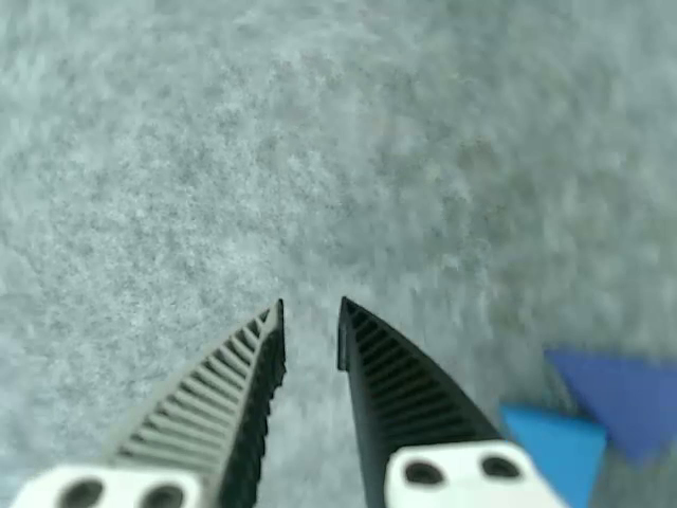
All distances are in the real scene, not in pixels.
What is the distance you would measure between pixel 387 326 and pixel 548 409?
7.6 centimetres

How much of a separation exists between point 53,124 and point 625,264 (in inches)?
7.40

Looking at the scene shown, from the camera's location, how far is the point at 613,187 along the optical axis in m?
0.14

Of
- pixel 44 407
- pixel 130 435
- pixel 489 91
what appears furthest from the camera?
pixel 44 407

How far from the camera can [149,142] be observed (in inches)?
6.13

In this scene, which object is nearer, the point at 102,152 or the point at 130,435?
the point at 130,435

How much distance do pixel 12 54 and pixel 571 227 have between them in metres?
0.19

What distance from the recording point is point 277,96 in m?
0.15

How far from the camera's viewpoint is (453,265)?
0.15m

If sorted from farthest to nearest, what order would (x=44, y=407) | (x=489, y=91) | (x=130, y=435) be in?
(x=44, y=407) → (x=489, y=91) → (x=130, y=435)

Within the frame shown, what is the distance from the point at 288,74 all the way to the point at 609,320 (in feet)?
0.41

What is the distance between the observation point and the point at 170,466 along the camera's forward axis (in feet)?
0.25

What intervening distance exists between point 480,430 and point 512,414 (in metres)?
0.07

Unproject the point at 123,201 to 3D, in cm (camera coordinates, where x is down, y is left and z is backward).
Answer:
(-1.8, 7.1, -15.9)

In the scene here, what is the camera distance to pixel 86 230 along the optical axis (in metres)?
0.16

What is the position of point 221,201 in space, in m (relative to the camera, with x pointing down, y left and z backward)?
(-0.018, 0.038, -0.156)

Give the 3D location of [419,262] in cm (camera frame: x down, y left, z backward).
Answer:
(0.2, -2.6, -15.3)

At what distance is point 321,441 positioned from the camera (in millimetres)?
163

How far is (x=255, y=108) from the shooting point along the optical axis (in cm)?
15.2

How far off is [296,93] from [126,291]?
8.7 cm

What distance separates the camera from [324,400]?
0.16m

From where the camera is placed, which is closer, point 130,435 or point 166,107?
point 130,435
